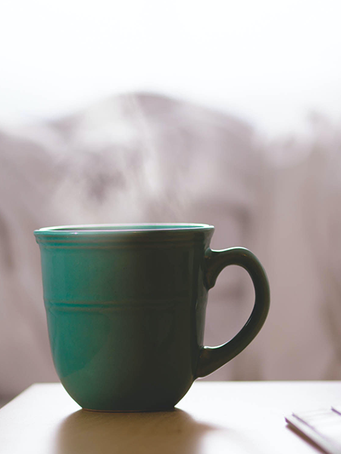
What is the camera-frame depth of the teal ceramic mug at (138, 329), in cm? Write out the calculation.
Edge pixels: (44, 306), (270, 306)
Real size across the line of sight ≈ 11.8 cm
Apparent size = 270 - 44 = 226 px
Focal length ≈ 1750 px
Depth = focal length × real size / apparent size = 1750 × 11.8 / 226 = 91.4 cm
